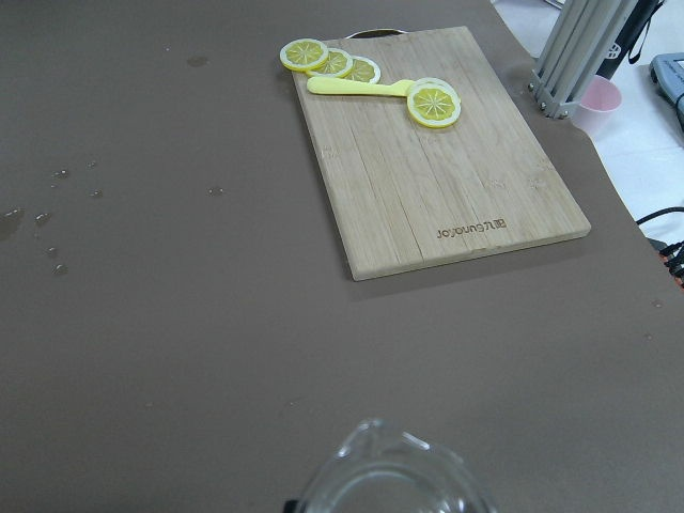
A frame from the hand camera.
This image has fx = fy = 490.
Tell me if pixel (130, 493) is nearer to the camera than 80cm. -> Yes.
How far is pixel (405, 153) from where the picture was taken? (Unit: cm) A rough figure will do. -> About 52cm.
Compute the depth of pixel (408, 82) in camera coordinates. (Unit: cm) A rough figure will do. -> About 56cm from the camera.
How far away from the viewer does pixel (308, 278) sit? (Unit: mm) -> Estimated at 448mm.
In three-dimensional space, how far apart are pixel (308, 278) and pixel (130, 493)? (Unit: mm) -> My estimate is 214mm.
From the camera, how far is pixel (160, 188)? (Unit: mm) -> Maybe 492mm.
